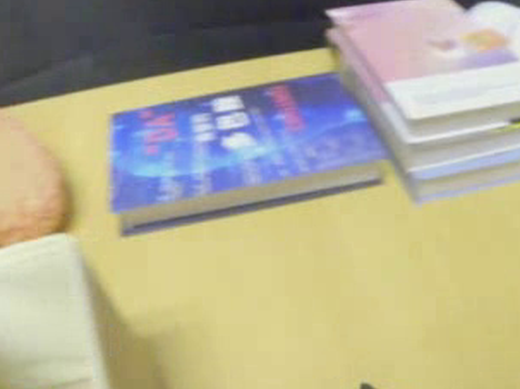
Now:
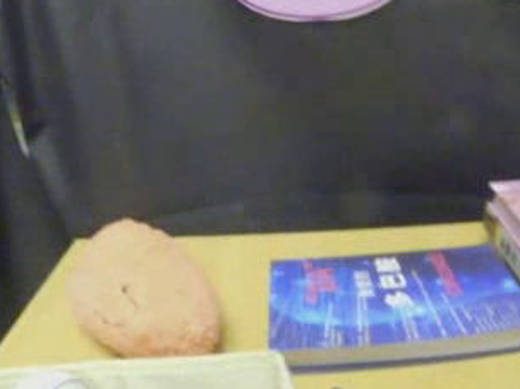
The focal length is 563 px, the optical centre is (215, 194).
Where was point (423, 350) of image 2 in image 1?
[265, 193]
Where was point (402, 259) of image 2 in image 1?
[242, 96]
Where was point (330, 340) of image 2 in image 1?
[169, 192]
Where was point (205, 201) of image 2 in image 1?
[51, 60]
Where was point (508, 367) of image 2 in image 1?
[357, 205]
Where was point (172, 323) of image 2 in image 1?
[10, 201]
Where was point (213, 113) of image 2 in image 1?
out of view
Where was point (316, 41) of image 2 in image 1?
out of view
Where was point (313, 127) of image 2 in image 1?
out of view
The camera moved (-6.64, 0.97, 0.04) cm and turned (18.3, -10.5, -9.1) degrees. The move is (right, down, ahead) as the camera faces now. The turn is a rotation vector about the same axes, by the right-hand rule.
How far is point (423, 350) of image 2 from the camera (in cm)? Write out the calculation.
In image 1: (265, 193)
Lens distortion: too large to triangulate
Estimated depth ≈ 47.6 cm
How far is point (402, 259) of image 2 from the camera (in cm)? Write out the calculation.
In image 1: (242, 96)
Lens distortion: too large to triangulate
Estimated depth ≈ 60.5 cm
